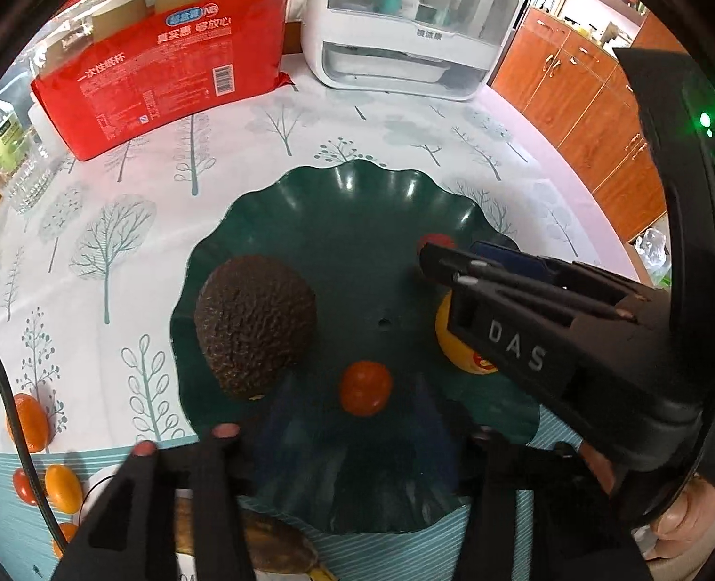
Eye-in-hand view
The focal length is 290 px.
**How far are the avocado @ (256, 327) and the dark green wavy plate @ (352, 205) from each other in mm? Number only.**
122

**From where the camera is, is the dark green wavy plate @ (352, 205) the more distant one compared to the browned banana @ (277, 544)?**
yes

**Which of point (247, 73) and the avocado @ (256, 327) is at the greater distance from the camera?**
point (247, 73)

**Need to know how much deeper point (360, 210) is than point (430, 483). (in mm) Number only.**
71

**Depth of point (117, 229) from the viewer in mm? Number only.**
181

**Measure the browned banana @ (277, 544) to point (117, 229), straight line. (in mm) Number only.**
259

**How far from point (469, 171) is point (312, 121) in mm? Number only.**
173

